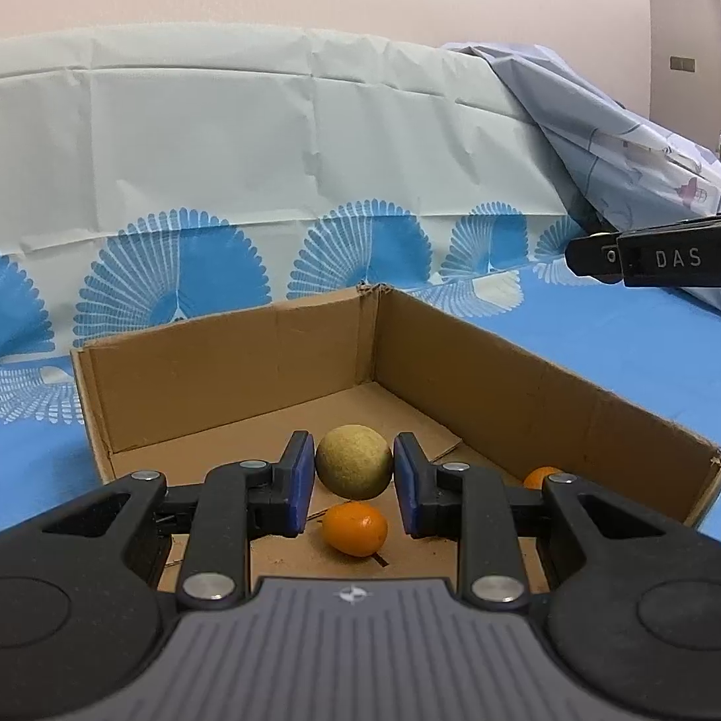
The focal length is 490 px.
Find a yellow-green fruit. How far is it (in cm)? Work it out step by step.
Pixel: (353, 456)
Endpoints: (353, 425), (353, 499)
Apparent size = 499 - 425 = 74 px
Physical size ≈ 2.2 cm
Depth = focal length * physical size / apparent size = 490 * 2.2 / 74 = 14.6 cm
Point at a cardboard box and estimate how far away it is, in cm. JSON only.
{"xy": [180, 400], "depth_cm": 38.8}
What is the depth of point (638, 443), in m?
0.270
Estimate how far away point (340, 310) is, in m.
0.446
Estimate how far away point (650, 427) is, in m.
0.261
